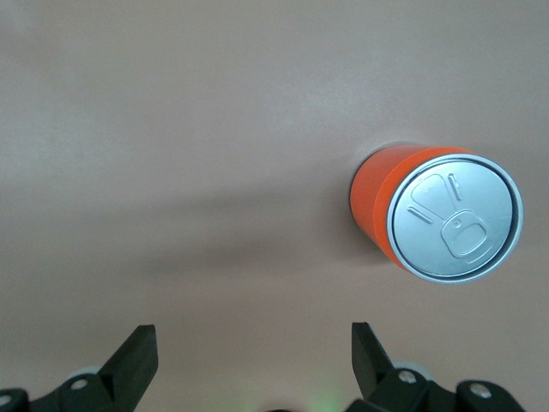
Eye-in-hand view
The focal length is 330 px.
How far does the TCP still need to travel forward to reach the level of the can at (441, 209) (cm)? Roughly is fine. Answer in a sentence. The forward distance from the fingertips along the approach axis to the can at (441, 209) is 25 cm.
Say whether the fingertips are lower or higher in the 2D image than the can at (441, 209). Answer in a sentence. The fingertips are lower in the 2D image.
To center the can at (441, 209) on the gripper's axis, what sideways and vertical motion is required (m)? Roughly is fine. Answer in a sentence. The alignment correction needed for the can at (441, 209) in the tool frame is 0.22 m to the right and 0.03 m up.
